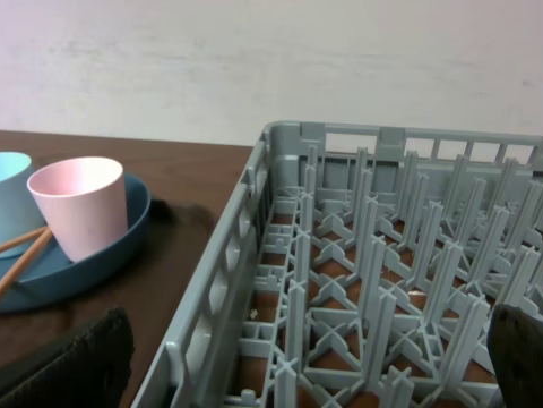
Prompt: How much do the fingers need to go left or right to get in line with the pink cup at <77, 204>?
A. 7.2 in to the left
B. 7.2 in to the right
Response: A

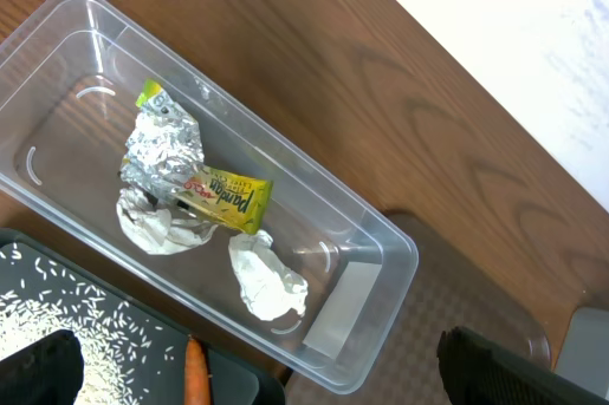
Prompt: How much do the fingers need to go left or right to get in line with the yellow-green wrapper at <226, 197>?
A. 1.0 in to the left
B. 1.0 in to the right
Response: A

